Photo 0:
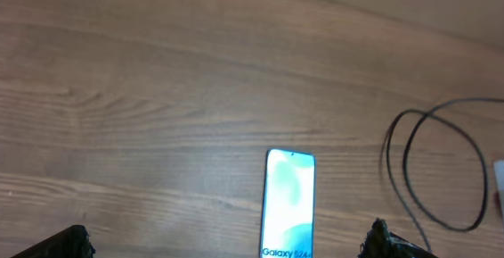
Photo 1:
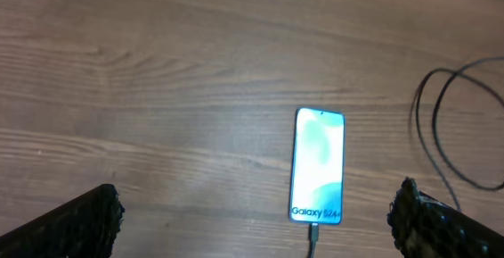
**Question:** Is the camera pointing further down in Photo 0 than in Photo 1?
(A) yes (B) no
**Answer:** B

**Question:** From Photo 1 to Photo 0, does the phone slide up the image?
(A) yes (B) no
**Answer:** B

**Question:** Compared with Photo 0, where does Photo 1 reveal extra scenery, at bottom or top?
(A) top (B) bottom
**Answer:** B

